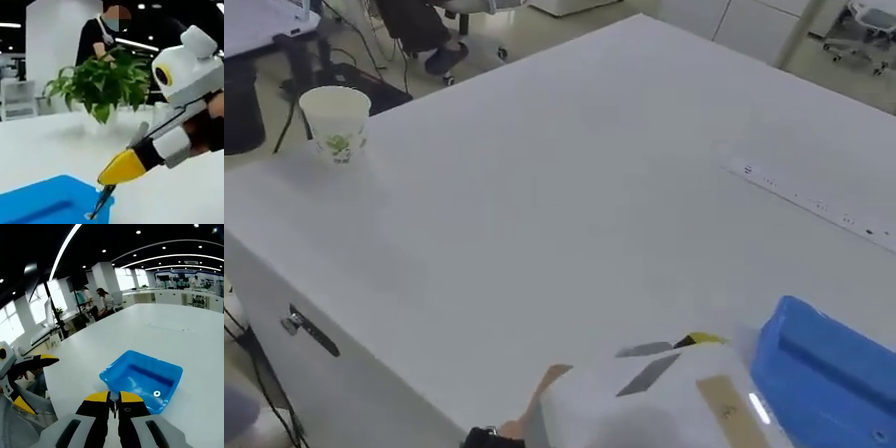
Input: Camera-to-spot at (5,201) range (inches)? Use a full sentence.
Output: The distance between the lens and the spot at (5,201) is 11.0 inches.
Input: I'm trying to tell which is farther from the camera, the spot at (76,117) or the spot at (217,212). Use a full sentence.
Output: Looking at the spot at (76,117) and the spot at (217,212), the one further back is the spot at (76,117).
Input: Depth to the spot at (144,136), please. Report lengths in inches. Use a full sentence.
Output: The camera sees the spot at (144,136) at a depth of 9.8 inches.
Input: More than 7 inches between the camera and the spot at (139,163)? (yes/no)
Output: Yes
